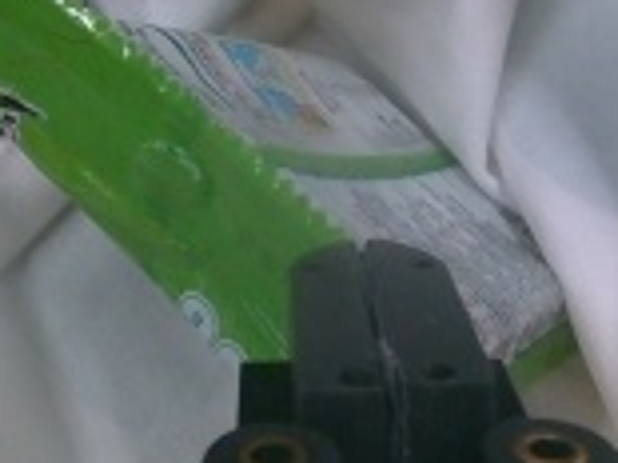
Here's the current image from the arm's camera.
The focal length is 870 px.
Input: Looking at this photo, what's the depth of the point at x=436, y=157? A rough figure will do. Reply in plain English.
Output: About 22cm.
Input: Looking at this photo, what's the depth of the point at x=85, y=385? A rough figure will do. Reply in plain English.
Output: About 19cm.
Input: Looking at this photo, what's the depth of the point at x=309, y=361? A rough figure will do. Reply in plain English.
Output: About 8cm.
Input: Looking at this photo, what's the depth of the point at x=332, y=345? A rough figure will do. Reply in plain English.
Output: About 8cm.
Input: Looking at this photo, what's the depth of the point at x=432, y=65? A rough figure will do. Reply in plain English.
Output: About 22cm.
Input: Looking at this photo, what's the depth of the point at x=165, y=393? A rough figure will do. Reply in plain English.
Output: About 19cm.
